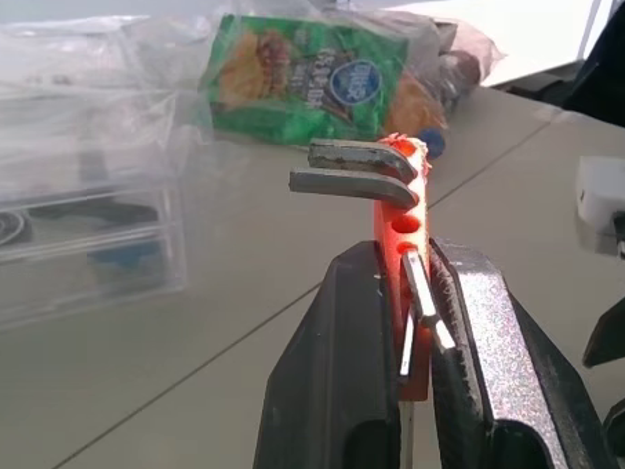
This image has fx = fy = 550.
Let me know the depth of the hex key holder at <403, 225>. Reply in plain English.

The range from the camera to the hex key holder at <403, 225> is 8.9 cm.

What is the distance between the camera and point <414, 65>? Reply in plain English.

Relative to the camera, point <414, 65> sits at a depth of 55.2 cm.

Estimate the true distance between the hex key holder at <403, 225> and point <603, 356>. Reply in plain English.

The actual distance between the hex key holder at <403, 225> and point <603, 356> is close to 21.3 cm.

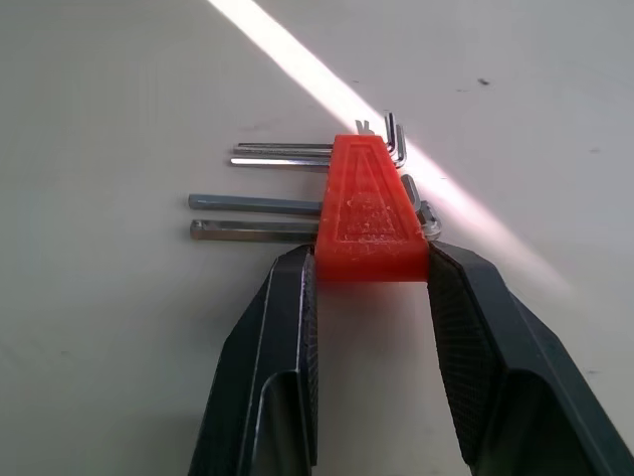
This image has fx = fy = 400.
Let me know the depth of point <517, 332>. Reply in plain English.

The range from the camera to point <517, 332> is 6.2 cm.

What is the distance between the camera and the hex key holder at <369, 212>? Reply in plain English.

Relative to the camera, the hex key holder at <369, 212> sits at a depth of 9.8 cm.

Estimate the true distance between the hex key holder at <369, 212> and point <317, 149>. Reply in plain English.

The actual distance between the hex key holder at <369, 212> and point <317, 149> is close to 4.2 cm.

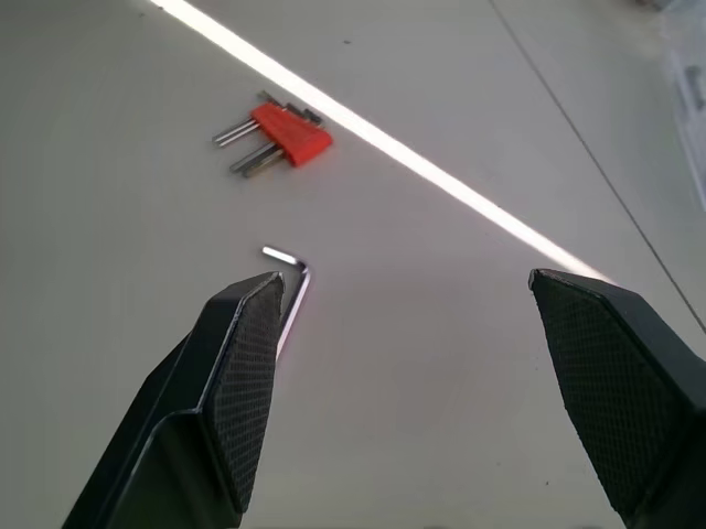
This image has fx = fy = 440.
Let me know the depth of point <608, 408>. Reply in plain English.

The range from the camera to point <608, 408> is 7.1 cm.

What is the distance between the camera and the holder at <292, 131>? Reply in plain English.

Relative to the camera, the holder at <292, 131> sits at a depth of 24.6 cm.

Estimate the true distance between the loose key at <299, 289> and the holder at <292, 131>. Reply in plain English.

The actual distance between the loose key at <299, 289> and the holder at <292, 131> is close to 9.8 cm.

